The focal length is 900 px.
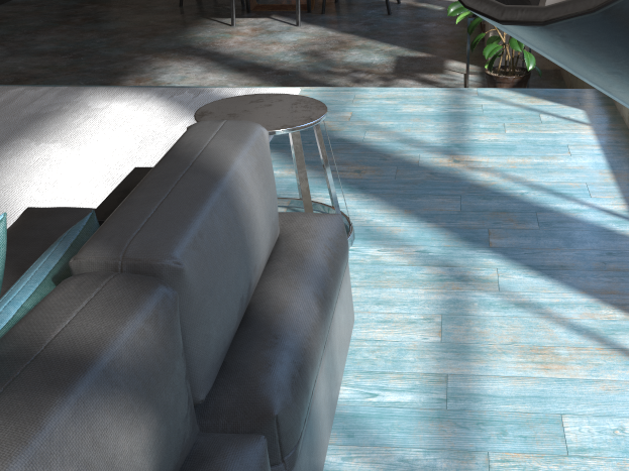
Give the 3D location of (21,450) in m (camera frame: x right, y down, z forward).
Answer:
(-0.35, 0.26, 1.10)

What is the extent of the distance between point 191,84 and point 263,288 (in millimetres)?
5154

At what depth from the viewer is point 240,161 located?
2.02 meters

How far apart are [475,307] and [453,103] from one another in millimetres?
2200

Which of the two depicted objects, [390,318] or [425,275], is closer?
[390,318]

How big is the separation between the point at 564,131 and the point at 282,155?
1.36 m

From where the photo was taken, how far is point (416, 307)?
2737 millimetres

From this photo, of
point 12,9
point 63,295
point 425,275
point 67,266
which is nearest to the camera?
point 63,295

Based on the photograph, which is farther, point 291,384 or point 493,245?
point 493,245

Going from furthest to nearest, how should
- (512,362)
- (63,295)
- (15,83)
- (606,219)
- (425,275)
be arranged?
1. (15,83)
2. (606,219)
3. (425,275)
4. (512,362)
5. (63,295)

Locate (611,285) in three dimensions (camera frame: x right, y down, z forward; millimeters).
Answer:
(943, 161, 2802)

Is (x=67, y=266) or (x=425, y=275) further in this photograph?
(x=425, y=275)

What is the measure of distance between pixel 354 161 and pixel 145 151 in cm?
97

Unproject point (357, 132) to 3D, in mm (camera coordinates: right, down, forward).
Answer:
(211, -498, 4314)

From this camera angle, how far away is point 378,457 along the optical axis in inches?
82.7

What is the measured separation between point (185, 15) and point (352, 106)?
5.39 m

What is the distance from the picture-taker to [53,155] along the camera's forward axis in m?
4.14

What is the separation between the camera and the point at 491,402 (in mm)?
2271

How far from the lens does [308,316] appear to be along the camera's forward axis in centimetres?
201

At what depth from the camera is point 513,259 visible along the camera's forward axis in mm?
3000

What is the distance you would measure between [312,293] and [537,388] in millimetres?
681

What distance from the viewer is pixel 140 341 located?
4.50 ft

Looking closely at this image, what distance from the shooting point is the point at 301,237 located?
2314mm
